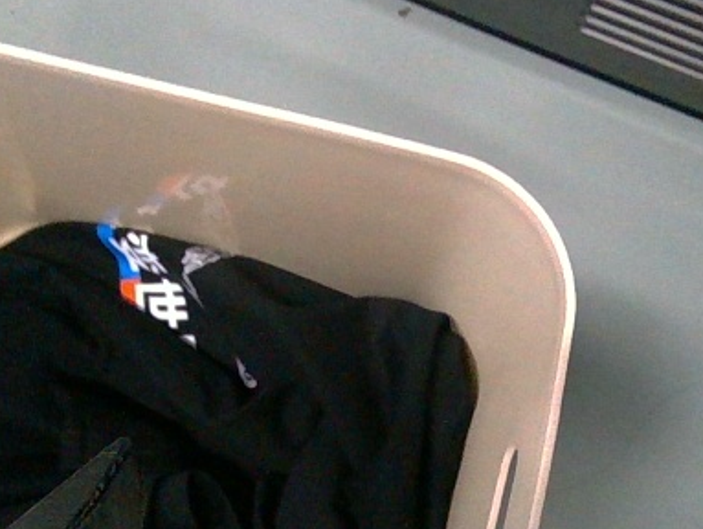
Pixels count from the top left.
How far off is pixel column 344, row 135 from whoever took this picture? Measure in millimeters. 221 mm
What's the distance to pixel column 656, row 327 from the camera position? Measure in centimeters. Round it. 46 cm
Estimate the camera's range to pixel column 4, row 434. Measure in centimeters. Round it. 39 cm
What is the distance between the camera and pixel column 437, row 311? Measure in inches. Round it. 14 in
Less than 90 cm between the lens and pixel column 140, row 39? Yes
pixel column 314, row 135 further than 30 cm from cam No
